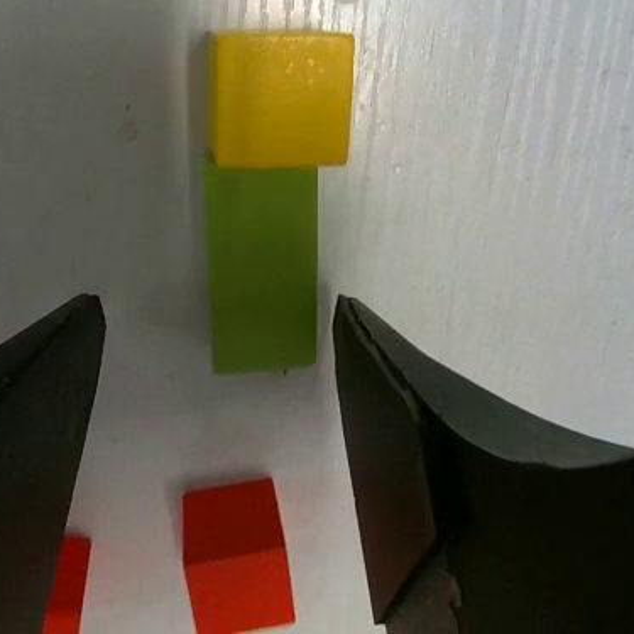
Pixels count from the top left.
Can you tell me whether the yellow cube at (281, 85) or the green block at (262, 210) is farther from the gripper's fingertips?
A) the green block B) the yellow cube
B) the yellow cube
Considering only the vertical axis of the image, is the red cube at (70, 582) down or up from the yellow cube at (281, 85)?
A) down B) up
A) down
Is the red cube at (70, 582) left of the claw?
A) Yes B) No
A) Yes
